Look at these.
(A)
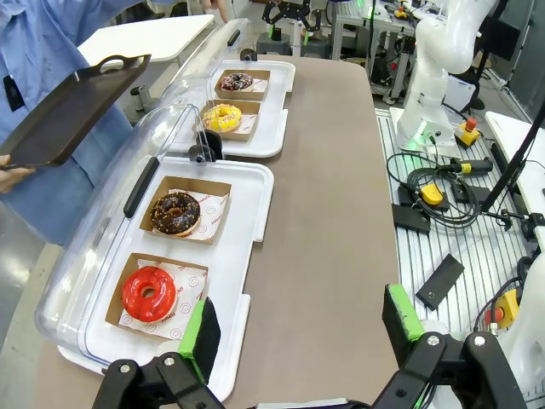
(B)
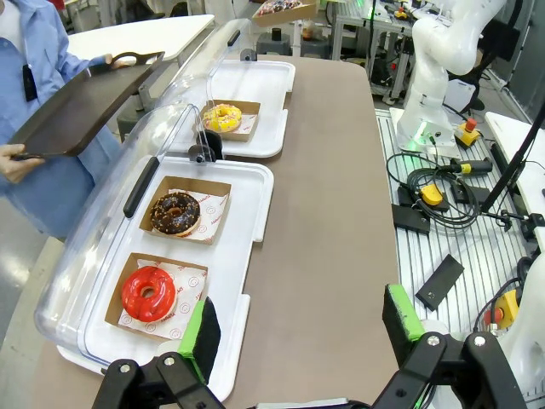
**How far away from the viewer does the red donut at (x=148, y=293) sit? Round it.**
45 cm from the camera.

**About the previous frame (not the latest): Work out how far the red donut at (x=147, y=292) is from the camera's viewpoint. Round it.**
Its depth is about 45 cm.

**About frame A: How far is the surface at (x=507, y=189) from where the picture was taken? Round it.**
Depth: 82 cm.

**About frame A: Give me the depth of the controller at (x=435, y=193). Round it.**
I'd estimate 76 cm.

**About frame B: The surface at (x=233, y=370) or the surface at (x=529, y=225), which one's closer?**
That would be the surface at (x=233, y=370).

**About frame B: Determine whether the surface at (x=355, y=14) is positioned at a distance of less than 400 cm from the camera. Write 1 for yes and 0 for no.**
1

